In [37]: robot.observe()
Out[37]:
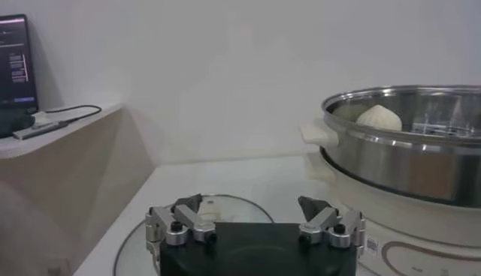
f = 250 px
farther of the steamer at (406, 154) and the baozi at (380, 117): baozi
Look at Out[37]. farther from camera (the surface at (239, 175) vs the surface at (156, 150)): surface at (156, 150)
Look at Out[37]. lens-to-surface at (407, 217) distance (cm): 28.4
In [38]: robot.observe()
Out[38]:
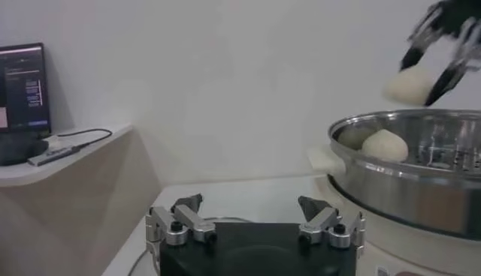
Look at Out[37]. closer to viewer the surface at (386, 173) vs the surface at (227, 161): surface at (386, 173)
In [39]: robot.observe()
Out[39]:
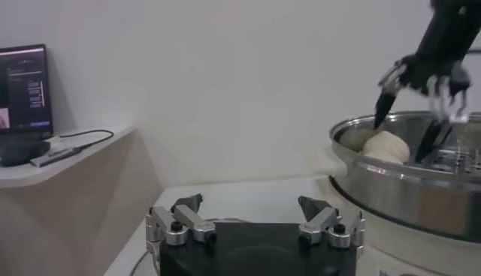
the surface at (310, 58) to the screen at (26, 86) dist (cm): 81.5
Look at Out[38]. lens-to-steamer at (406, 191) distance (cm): 27.4
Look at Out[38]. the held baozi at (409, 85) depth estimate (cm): 36.2
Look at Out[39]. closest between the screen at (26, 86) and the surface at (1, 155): surface at (1, 155)
